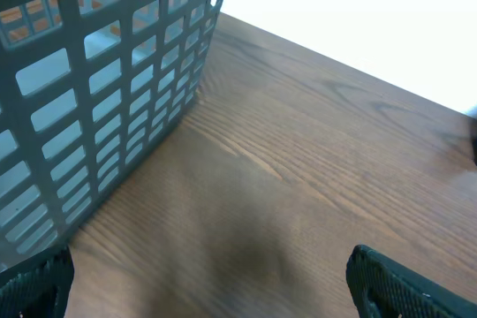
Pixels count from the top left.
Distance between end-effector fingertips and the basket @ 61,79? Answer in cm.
The fingertips are 10.4 cm from the basket @ 61,79.
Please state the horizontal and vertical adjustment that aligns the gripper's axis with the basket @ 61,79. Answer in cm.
To center the basket @ 61,79 on the tool axis, the gripper moves 6.7 cm to the left and 4.8 cm up.
